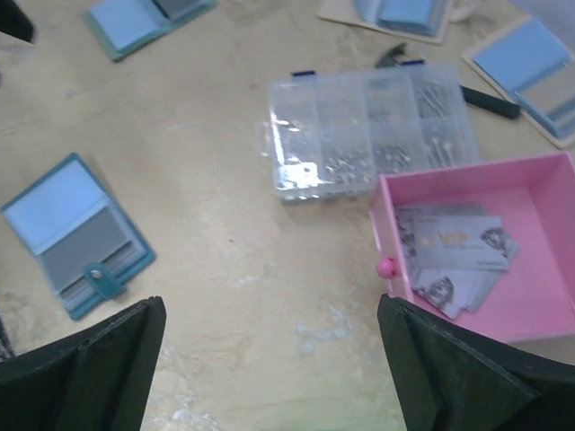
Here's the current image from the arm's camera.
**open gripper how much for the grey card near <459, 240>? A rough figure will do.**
0.05 meters

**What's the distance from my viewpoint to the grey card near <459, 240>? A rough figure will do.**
0.38 meters

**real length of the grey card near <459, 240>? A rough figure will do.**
0.09 meters

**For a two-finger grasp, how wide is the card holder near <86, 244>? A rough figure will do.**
0.10 meters

